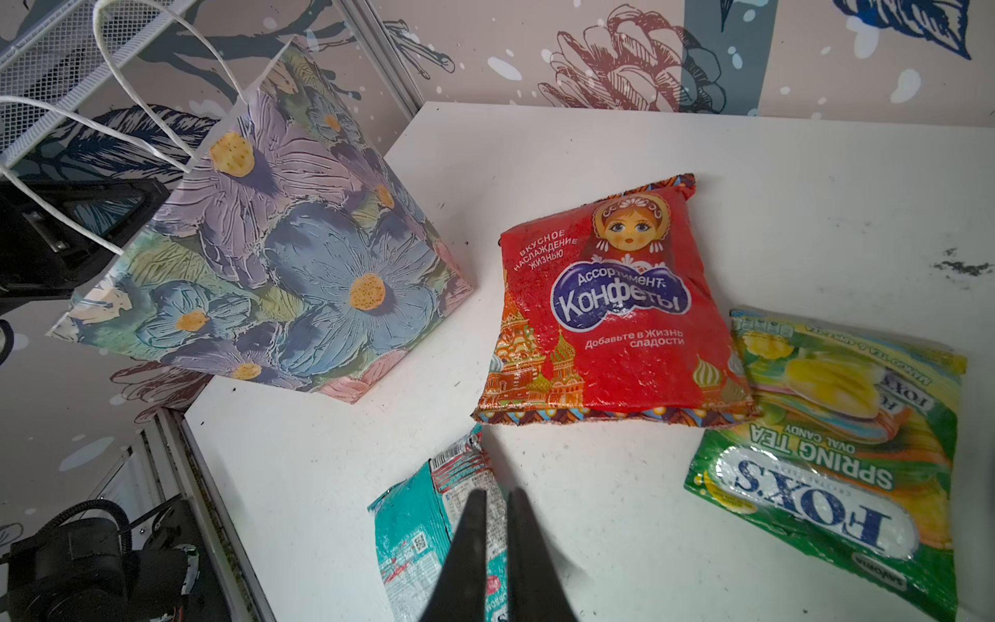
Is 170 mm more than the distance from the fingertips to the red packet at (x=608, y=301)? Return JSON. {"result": false}
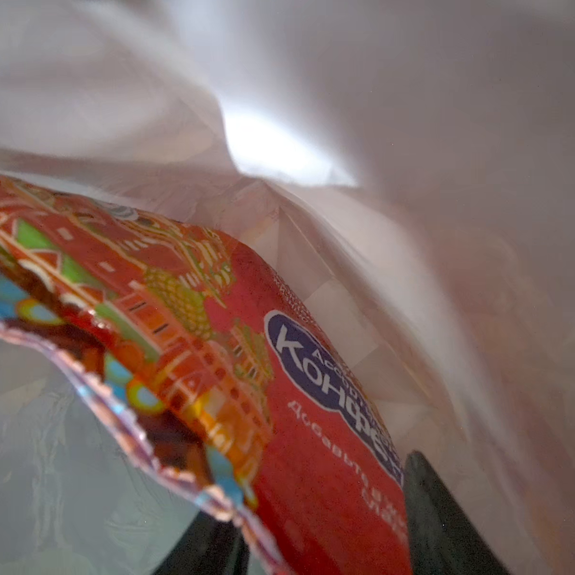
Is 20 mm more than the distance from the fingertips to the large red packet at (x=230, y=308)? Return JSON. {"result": false}
